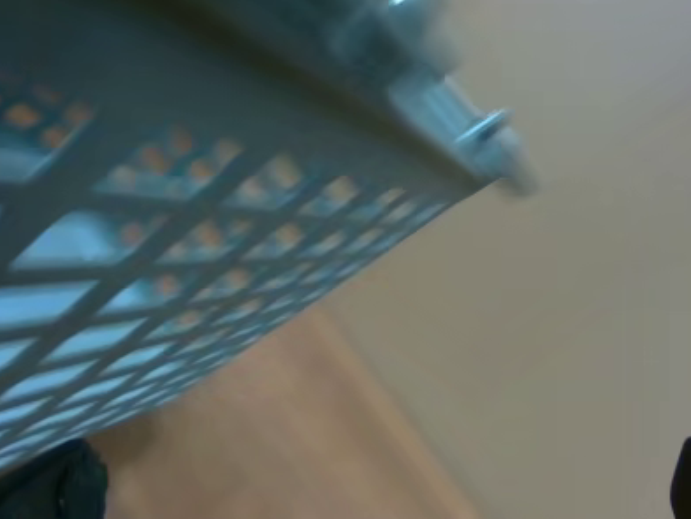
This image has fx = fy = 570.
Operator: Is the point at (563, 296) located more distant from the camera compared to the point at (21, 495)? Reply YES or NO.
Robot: YES
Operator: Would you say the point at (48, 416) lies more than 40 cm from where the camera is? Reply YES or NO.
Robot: NO
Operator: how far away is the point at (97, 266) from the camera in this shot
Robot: approximately 12.0 cm
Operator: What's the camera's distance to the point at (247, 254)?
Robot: approximately 16.8 cm
